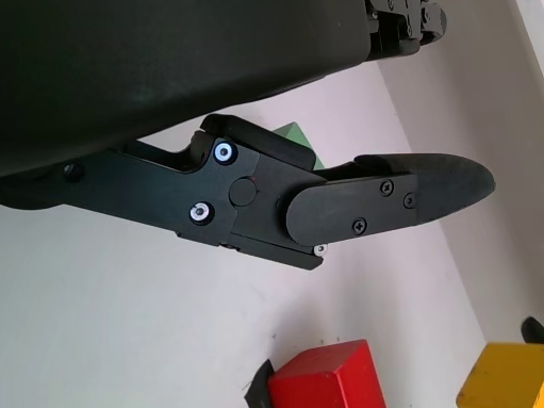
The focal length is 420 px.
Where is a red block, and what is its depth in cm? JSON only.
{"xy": [329, 378], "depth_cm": 20.7}
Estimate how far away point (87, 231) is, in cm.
16.5
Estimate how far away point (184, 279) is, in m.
0.197
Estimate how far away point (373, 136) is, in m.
0.479
